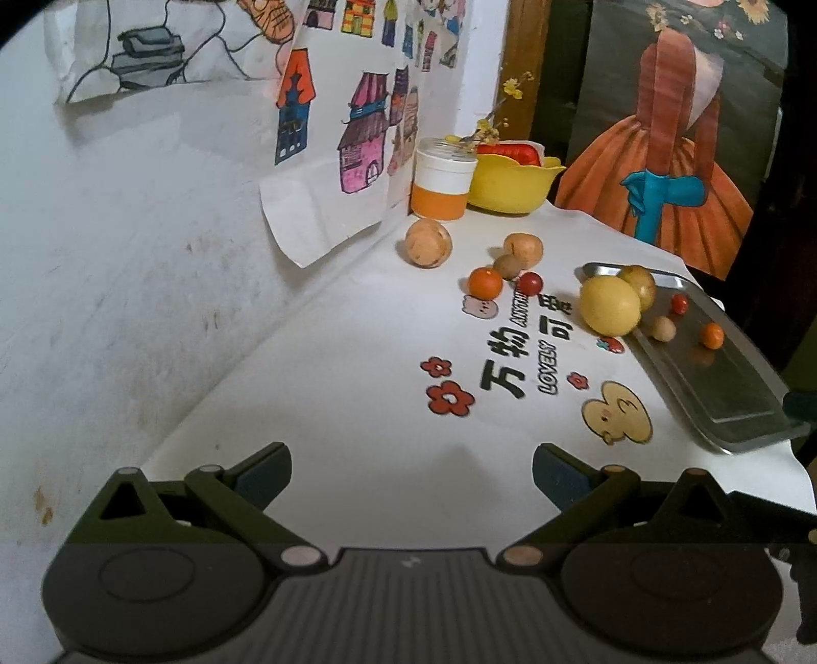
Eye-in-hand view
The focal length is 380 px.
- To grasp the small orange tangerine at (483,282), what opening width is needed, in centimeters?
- About 3.2 cm.
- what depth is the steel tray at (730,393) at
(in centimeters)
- 27.3 cm, roughly.
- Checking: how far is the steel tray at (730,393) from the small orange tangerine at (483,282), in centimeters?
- The distance is about 27.6 cm.
